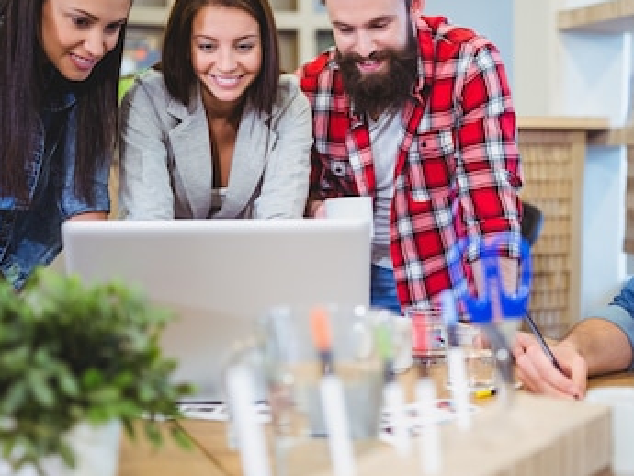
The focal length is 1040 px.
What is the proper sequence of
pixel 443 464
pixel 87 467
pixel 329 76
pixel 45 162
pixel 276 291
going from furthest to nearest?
pixel 329 76 → pixel 45 162 → pixel 276 291 → pixel 87 467 → pixel 443 464

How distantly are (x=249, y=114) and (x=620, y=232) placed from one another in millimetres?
2508

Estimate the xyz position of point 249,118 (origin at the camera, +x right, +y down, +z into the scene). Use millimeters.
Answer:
(-140, -247, 2157)

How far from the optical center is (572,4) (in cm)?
420

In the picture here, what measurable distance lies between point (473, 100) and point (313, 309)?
1455mm

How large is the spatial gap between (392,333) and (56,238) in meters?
1.29

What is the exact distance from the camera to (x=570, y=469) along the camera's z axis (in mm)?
879

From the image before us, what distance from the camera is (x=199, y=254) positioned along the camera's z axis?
1.31m

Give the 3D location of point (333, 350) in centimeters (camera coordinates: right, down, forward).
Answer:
(2, 11, 106)

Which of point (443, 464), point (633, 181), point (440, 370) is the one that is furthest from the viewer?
point (633, 181)

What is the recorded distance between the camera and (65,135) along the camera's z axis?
211 cm

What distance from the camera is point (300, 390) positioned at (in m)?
1.05

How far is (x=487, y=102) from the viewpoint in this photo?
7.84 feet

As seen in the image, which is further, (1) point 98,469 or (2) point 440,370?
(2) point 440,370

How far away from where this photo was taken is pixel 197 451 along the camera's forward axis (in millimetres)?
1217

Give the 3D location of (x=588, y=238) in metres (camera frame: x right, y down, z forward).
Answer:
(1.10, 0.00, 4.15)

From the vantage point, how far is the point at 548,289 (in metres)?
3.93

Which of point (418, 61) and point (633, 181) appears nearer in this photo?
point (418, 61)

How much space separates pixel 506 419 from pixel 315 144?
1.61 metres

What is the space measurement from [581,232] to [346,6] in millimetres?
2116

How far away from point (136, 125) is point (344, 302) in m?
0.89

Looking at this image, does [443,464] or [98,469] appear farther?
[98,469]

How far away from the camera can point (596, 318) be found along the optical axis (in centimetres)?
166
